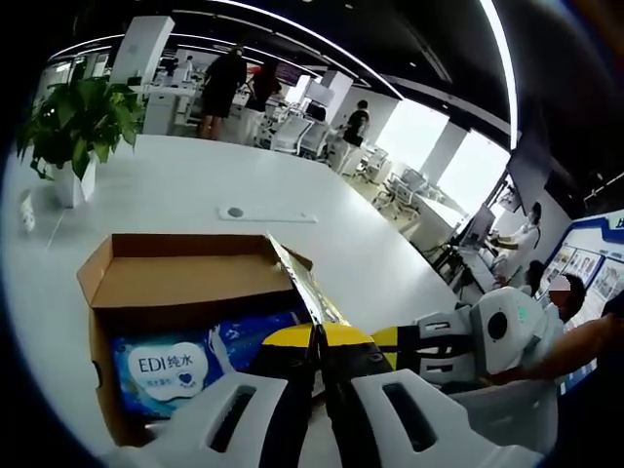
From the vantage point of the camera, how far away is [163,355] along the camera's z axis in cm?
16.1

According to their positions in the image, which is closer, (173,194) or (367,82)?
(173,194)

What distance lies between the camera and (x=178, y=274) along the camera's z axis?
245mm

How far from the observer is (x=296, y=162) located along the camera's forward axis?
3.441 ft

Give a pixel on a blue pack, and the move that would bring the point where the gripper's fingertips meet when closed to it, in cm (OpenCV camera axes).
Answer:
(185,366), offset (-15.7, 11.1, 4.4)

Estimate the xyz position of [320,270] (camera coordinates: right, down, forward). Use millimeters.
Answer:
(4, 89, 470)

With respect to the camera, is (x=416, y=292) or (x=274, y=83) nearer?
(x=416, y=292)

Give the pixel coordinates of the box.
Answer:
[175,283]

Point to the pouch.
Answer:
(302, 283)

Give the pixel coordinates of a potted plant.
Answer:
[73,127]

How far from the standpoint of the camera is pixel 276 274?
1.035ft

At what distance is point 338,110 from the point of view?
5982 mm

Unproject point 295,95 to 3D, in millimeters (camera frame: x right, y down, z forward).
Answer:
(-508, -3054, 3850)

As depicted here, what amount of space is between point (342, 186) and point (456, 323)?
0.938 m

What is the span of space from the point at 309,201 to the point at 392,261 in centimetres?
35.8

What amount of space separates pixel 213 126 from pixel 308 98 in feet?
6.517

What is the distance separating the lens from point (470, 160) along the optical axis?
3.597 m

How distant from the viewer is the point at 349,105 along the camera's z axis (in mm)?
6025

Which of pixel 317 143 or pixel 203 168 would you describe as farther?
pixel 317 143

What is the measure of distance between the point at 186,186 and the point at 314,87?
12.376ft

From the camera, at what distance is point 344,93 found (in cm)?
567.2

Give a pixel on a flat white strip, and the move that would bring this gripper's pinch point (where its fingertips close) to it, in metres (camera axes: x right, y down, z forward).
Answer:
[263,214], offset (-0.147, -0.099, 0.422)
